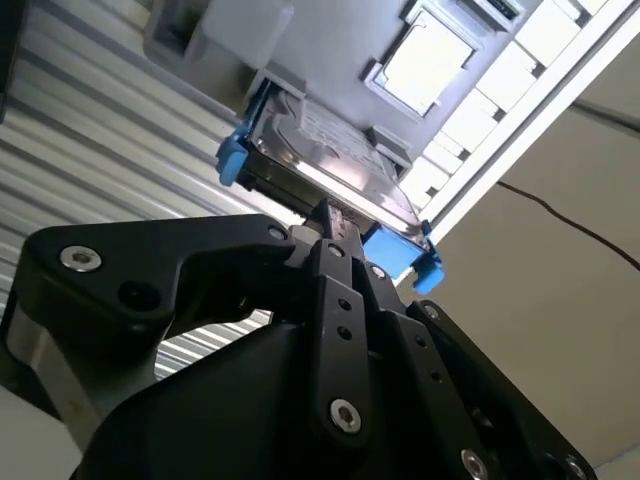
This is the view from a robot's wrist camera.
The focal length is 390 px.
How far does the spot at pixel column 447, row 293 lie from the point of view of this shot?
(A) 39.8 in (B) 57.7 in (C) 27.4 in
(B)

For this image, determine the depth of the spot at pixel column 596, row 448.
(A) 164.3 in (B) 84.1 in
(B)

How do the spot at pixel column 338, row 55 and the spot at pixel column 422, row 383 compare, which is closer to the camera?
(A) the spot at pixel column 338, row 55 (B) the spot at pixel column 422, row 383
(B)

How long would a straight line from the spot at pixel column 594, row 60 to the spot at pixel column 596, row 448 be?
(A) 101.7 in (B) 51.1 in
(A)

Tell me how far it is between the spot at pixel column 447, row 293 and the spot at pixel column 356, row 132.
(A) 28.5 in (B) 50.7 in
(B)

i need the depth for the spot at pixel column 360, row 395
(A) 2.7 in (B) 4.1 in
(A)

